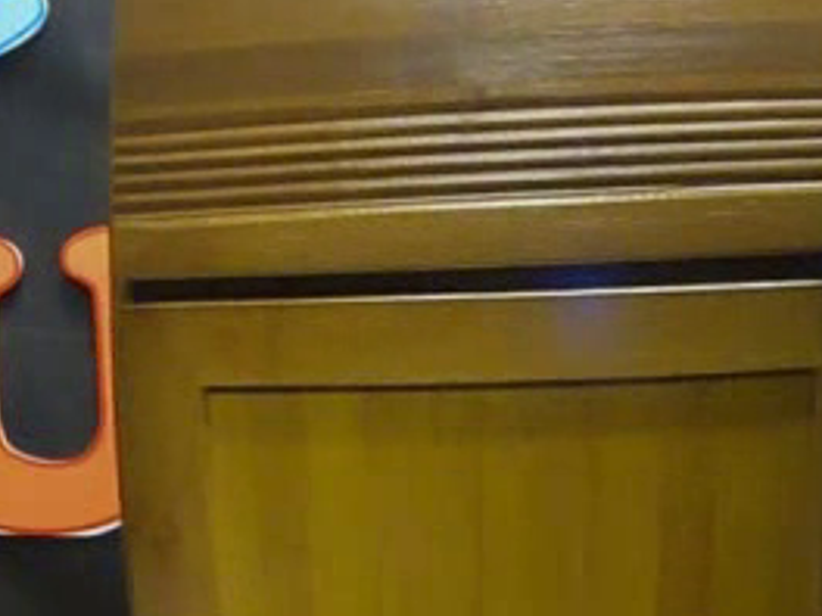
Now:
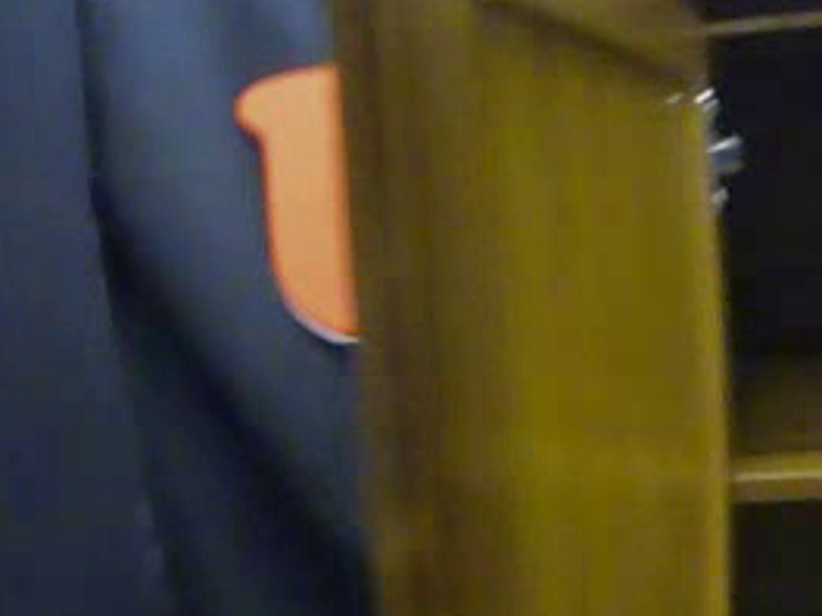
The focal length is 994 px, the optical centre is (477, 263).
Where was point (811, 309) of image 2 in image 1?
hidden
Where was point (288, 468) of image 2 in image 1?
out of view
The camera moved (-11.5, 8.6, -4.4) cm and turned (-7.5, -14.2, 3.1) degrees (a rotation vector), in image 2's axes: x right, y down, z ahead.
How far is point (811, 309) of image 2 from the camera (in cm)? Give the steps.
Same point in image 1: hidden, so can't triangulate
Depth ≈ 65.7 cm
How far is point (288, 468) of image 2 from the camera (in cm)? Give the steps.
Same point in image 1: out of view, so can't triangulate
Depth ≈ 95.4 cm
